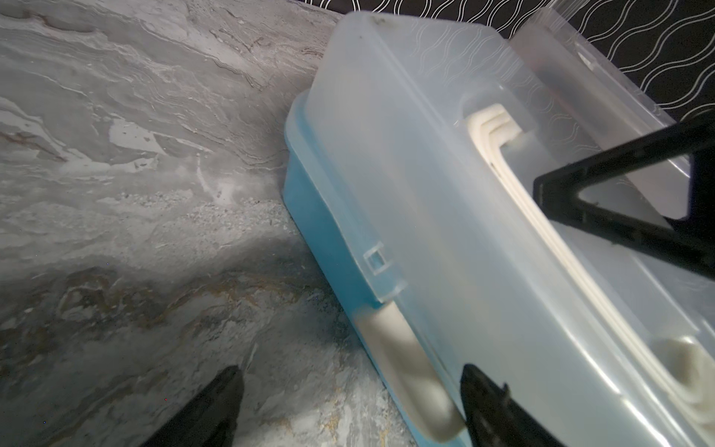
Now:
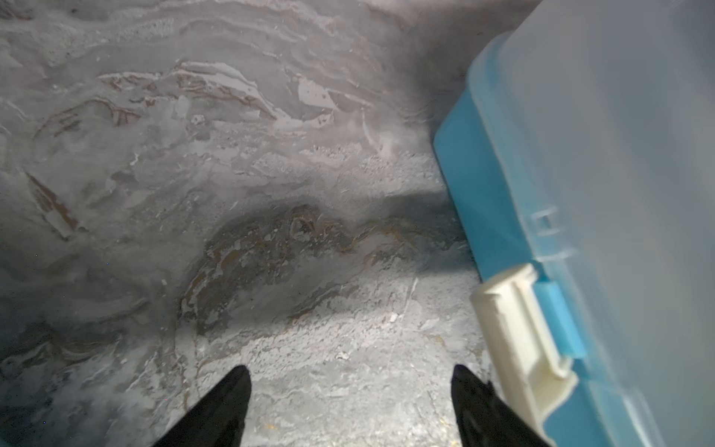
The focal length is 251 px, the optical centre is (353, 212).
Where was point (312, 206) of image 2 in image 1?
[105, 268]
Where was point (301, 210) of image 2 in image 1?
[84, 276]
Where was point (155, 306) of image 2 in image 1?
out of view
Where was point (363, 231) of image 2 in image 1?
[183, 294]
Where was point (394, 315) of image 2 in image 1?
hidden
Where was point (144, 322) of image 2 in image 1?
out of view
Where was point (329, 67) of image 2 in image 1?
[159, 111]
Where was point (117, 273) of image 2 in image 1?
out of view
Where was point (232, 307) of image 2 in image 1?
out of view
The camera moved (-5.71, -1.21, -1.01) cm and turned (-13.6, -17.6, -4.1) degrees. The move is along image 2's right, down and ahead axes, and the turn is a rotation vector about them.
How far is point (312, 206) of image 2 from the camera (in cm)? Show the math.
In image 1: (105, 268)
Lens distortion: small
Corrected for the turn = (105, 268) rotated by (13.6, 17.6, 4.1) degrees = (226, 191)
Shift in x = 226 - 312 = -86 px
Pixels from centre = 226 - 353 = -127 px
Depth = (focal length × move right - pixels from centre × move ahead) / shift = (251 × (-5.71) - (-127) × (-1.01)) / (-86) = (-1433.21 - 128.27) / (-86) = -1561.48 / (-86) = 18.2 cm
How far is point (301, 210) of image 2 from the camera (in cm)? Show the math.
In image 1: (84, 276)
Lens distortion: small
Corrected for the turn = (84, 276) rotated by (13.6, 17.6, 4.1) degrees = (214, 195)
Shift in x = 214 - 301 = -87 px
Pixels from centre = 214 - 353 = -139 px
Depth = (focal length × move right - pixels from centre × move ahead) / shift = (251 × (-5.71) - (-139) × (-1.01)) / (-87) = (-1433.21 - 140.39) / (-87) = -1573.6 / (-87) = 18.1 cm
